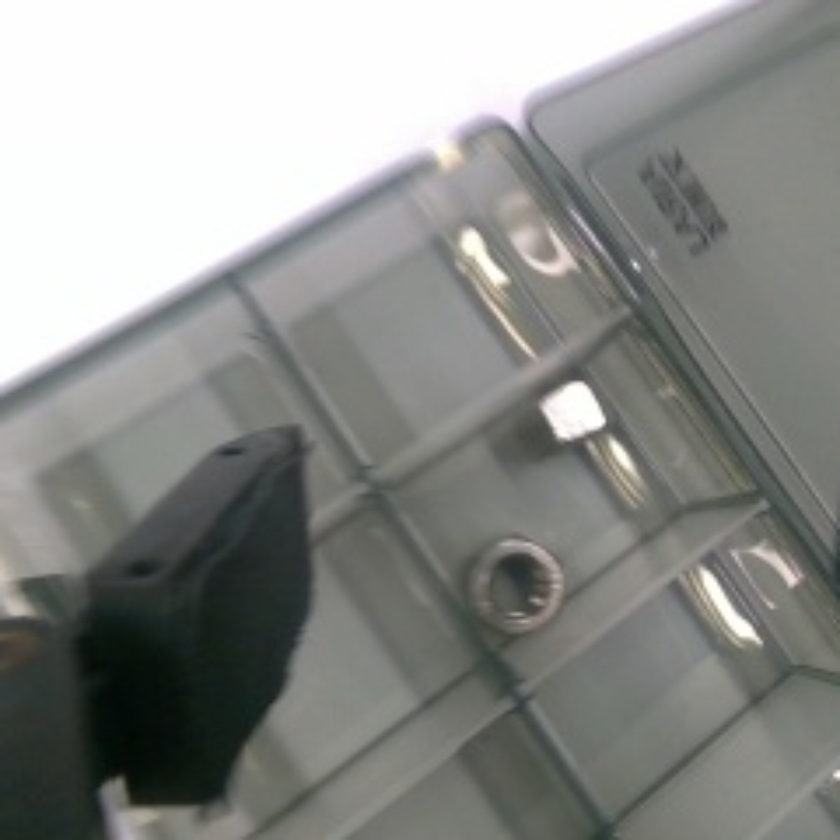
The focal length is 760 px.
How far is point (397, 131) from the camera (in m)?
0.20
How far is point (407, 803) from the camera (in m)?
0.17
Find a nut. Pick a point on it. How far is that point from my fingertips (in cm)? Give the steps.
Where the fingertips would meet: pixel (566, 464), depth ≈ 11.2 cm
Nut: pixel (516, 582), depth ≈ 18.4 cm
Forward = object depth − fingertip depth = 18.4 − 11.2 = 7.2 cm
Right of the fingertips ≈ -0.6 cm
Down from the fingertips ≈ 3.3 cm
Total distance = √(forward² + right² + down²) = √(7.2² + (-0.6)² + 3.3²) = 7.9 cm
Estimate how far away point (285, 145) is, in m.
0.19
